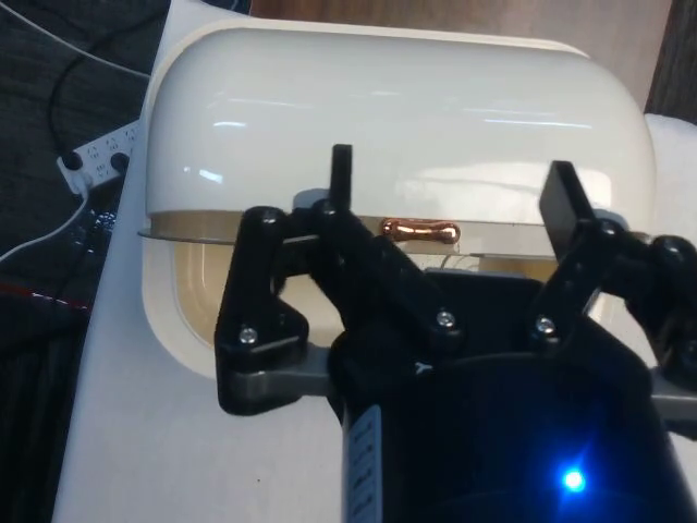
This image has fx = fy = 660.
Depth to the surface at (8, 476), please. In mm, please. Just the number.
1272
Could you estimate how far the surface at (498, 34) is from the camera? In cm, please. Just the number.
64.1
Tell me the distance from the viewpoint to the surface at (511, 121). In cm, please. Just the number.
38.9
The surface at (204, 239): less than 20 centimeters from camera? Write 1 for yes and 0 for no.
0
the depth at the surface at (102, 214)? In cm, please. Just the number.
143.6
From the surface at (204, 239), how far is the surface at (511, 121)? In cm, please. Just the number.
18.9
